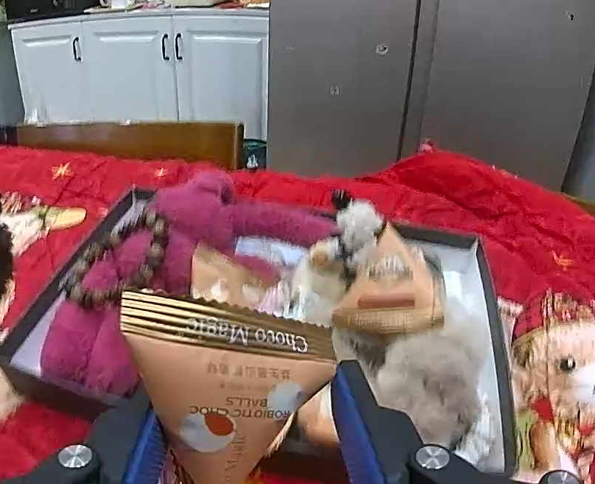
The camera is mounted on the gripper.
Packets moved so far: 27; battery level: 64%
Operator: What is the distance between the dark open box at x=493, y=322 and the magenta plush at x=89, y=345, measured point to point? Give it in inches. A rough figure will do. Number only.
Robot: 10
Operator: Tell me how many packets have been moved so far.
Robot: 27 packets have been moved so far.
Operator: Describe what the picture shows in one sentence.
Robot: A gripper holds an orange-brown Choco Magic packet in front of an open box of plush toys on a red patterned blanket, with white cabinets behind.
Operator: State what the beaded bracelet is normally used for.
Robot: It is normally worn around the wrist as jewellery.
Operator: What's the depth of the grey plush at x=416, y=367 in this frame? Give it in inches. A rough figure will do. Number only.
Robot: 8
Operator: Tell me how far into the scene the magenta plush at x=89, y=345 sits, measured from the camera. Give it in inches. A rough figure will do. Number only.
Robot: 9
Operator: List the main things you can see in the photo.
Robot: Snack packets, plush toys, beaded bracelet, open box, red blanket, cabinets
